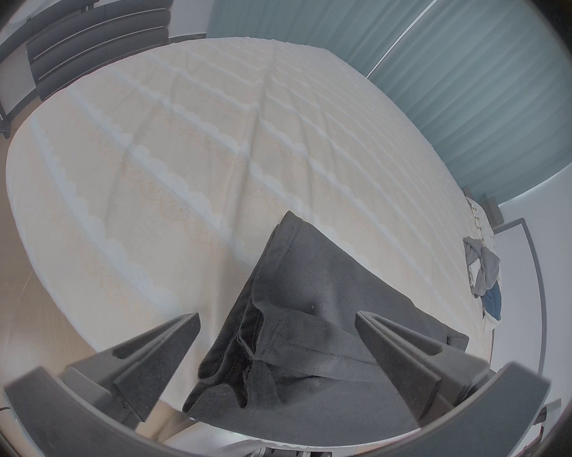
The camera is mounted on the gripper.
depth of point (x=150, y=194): 11.7 cm.
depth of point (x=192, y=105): 17.0 cm.
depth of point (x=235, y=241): 13.8 cm.
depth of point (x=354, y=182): 24.3 cm.
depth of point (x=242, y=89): 21.9 cm.
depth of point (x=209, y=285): 11.7 cm.
